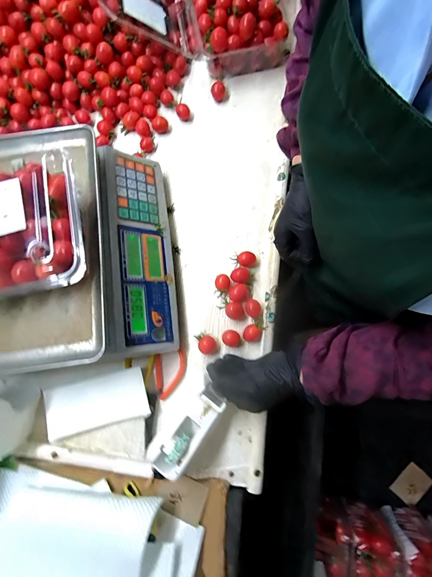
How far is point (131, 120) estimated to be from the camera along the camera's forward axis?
0.527 m

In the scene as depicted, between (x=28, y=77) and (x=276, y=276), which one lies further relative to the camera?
(x=28, y=77)

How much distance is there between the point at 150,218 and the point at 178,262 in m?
0.087

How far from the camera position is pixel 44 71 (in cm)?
50.6

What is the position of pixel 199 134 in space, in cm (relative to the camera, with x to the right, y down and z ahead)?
(-3.2, -30.7, 54.7)

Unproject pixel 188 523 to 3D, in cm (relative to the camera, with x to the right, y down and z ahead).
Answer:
(-4.0, 33.9, 39.4)

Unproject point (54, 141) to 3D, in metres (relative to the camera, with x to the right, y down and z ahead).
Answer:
(-0.240, -0.218, 0.406)

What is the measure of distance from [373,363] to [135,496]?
37.1 centimetres

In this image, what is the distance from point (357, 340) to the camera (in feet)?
1.078

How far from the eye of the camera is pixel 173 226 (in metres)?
0.498

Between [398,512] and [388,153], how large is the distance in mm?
649

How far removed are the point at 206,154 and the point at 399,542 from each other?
75.3 cm

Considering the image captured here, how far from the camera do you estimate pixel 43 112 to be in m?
0.530

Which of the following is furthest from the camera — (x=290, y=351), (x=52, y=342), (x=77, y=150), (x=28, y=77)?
(x=290, y=351)

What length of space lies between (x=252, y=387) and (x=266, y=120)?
1.625 ft

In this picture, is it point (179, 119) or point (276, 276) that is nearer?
point (276, 276)

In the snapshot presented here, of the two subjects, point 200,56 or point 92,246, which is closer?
point 92,246

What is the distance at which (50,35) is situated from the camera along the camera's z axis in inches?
19.66

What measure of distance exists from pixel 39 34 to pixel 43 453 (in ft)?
2.341

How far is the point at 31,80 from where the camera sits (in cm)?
51.2

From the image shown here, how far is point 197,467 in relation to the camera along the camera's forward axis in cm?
41.9

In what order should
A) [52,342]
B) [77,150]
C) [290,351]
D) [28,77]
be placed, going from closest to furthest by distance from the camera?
[52,342] < [77,150] < [28,77] < [290,351]

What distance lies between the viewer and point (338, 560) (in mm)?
419
